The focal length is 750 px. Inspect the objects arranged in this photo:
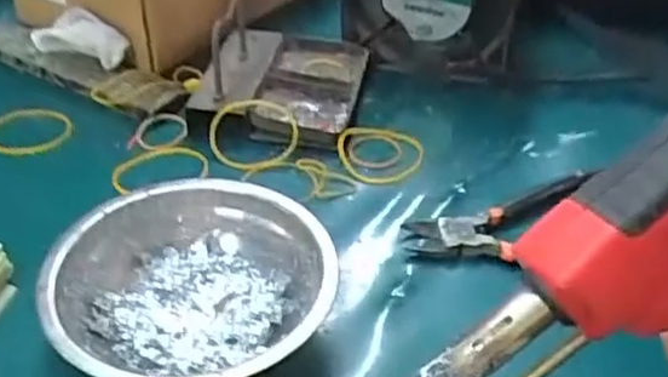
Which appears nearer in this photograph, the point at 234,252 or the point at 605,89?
the point at 234,252

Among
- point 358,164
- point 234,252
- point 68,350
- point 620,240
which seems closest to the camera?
point 620,240

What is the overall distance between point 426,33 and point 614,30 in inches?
5.82

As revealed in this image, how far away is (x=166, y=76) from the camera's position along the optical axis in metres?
0.53

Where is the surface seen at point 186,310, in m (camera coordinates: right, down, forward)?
(-0.068, 0.056, 0.346)

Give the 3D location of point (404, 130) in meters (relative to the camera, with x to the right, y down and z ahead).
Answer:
(0.046, -0.037, 0.487)

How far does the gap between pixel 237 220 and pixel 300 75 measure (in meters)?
0.16

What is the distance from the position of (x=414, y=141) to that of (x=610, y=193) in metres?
0.29

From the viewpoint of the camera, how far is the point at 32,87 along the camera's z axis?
0.53 meters

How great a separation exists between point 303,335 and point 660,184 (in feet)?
0.52

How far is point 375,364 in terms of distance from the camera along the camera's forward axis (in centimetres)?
34.4

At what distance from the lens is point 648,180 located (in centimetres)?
19.2

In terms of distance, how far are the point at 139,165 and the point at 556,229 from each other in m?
0.30

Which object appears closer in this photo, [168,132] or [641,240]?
[641,240]

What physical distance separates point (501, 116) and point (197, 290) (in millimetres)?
251

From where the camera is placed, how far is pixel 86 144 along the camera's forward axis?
486 mm

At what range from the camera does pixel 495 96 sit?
1.697 feet

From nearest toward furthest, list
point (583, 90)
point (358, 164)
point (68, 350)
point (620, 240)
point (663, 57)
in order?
point (620, 240), point (68, 350), point (358, 164), point (583, 90), point (663, 57)

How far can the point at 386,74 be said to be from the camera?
53.6 cm

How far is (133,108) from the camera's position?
48.8 cm

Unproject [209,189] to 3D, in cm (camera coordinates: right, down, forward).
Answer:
(-6.3, 0.1, 38.0)

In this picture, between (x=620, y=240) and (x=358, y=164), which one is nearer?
(x=620, y=240)

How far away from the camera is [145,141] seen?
482 millimetres
